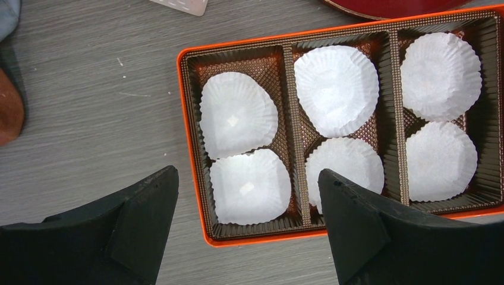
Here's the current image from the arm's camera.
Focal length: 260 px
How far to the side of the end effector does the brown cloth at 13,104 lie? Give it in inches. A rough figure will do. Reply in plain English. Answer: Best guess: 10 in to the left.
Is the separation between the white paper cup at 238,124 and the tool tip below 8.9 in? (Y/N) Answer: Y.
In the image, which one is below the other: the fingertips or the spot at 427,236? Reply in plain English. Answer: In the image, the spot at 427,236 is below the fingertips.
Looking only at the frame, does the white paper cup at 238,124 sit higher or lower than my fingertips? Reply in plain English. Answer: In the frame, the white paper cup at 238,124 appears higher than the fingertips.
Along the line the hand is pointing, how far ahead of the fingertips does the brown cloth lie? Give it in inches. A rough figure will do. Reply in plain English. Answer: I'd say 5 in.
